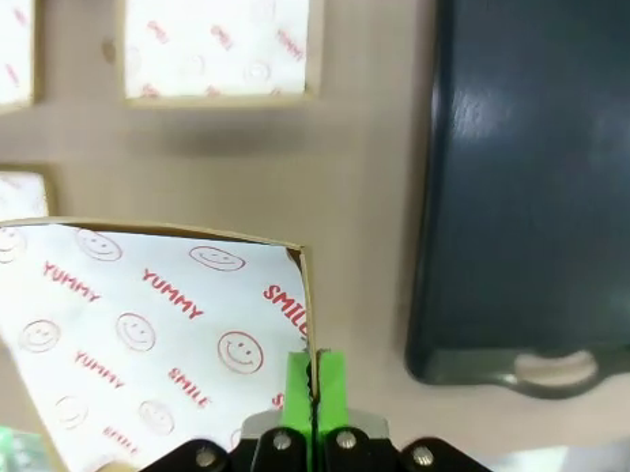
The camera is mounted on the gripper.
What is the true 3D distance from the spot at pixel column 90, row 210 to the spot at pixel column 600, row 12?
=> Roughly 41.5 cm.
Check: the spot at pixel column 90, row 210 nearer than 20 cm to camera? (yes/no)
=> no
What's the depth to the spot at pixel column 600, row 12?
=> Maybe 30.2 cm.
